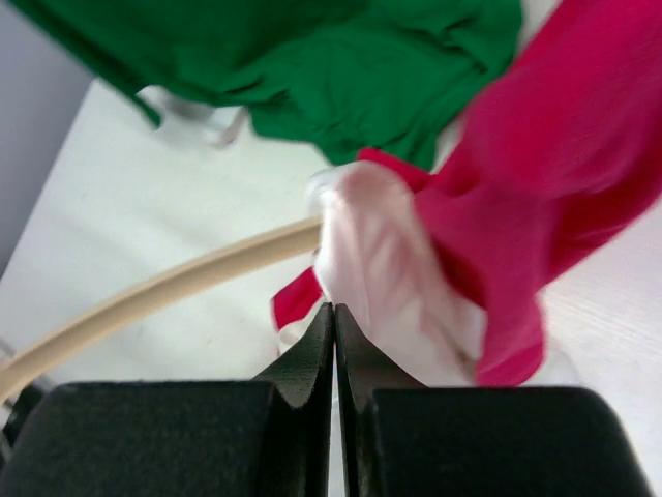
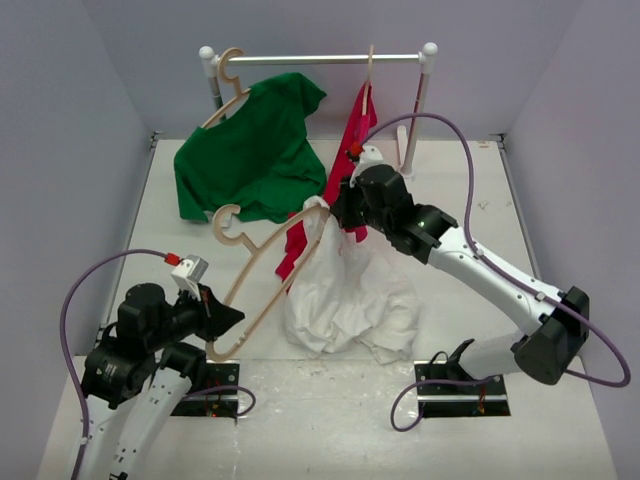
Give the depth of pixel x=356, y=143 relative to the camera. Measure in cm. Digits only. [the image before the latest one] 40.5
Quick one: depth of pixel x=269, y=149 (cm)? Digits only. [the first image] 46.6
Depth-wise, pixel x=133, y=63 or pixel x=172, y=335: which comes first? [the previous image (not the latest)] pixel x=133, y=63
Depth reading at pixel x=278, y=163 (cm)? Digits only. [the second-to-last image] 45.9
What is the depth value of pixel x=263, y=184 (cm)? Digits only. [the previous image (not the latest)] 46.0
